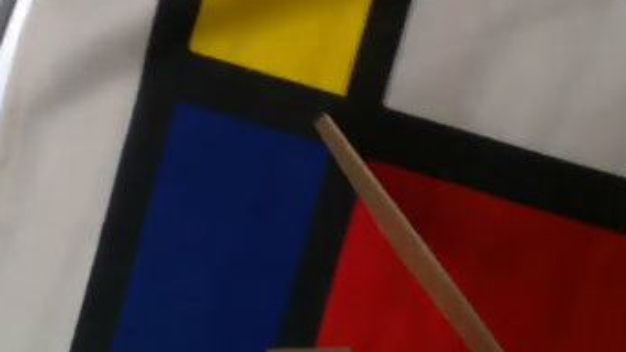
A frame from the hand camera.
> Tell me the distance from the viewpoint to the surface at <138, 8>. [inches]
13.8 inches.
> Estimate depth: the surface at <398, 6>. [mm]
346 millimeters.
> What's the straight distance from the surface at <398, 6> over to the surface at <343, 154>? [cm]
6.7 centimeters.
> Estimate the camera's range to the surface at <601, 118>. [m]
0.353 meters.
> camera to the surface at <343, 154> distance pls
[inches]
13.6 inches.
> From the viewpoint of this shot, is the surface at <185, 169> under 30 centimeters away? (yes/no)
No.
